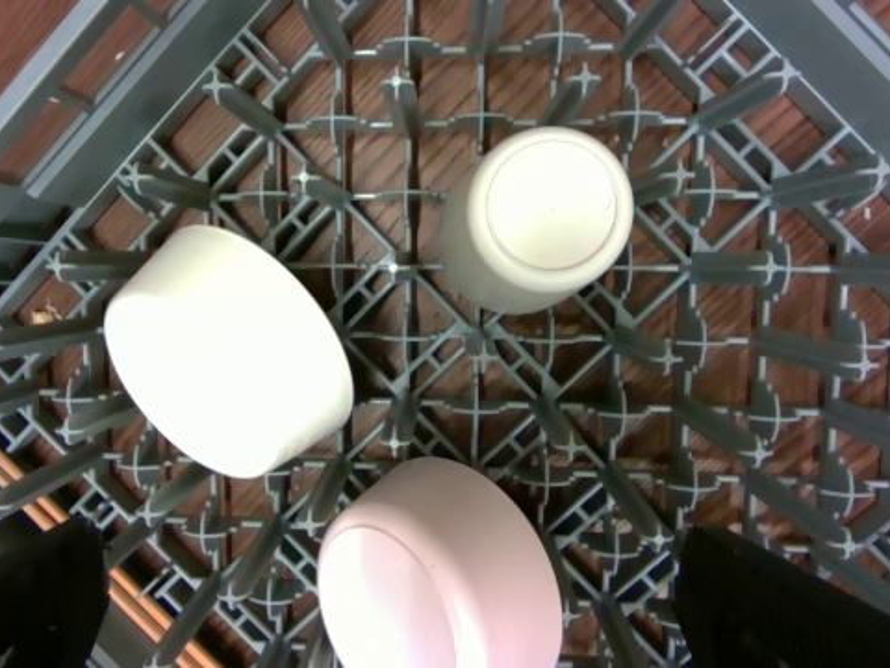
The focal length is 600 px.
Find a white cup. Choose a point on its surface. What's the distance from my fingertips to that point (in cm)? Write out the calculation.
Where the fingertips would meet: pixel (388, 552), depth ≈ 9.5 cm
White cup: pixel (228, 355), depth ≈ 23.3 cm
Forward = object depth - fingertip depth = 23.3 - 9.5 = 13.8 cm
Right of the fingertips ≈ -6.2 cm
Down from the fingertips ≈ -2.6 cm
Straight-line distance = √(forward² + right² + down²) = √(13.8² + (-6.2)² + (-2.6)²) = 15.4 cm
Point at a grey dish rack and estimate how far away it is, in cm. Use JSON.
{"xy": [492, 390], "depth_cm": 33.9}
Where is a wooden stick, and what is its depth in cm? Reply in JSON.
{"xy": [149, 615], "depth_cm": 35.1}
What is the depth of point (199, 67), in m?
0.322
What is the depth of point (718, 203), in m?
0.317
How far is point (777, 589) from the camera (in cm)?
7.1
